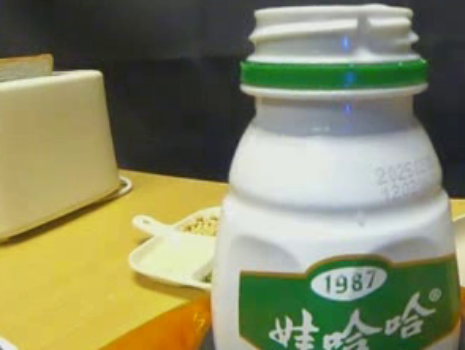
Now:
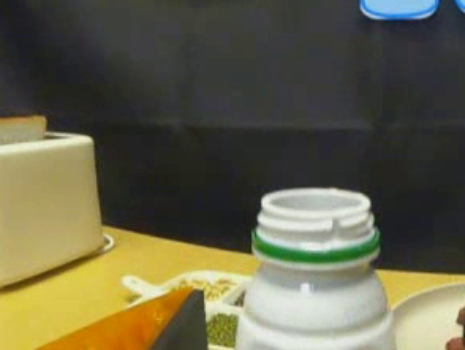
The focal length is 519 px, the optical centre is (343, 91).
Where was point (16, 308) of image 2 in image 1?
[23, 260]
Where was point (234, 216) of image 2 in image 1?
hidden
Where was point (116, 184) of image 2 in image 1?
[132, 123]
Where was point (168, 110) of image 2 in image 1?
[186, 44]
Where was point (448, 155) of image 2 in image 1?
out of view
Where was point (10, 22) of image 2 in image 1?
out of view
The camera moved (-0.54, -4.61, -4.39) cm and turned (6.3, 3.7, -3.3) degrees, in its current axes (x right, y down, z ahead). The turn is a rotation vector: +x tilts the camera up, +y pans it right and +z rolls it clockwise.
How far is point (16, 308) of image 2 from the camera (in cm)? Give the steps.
In image 1: (23, 260)
Lens distortion: too large to triangulate
Depth ≈ 35.6 cm
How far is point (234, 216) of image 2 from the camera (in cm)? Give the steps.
In image 1: hidden, so can't triangulate
Depth ≈ 73.8 cm
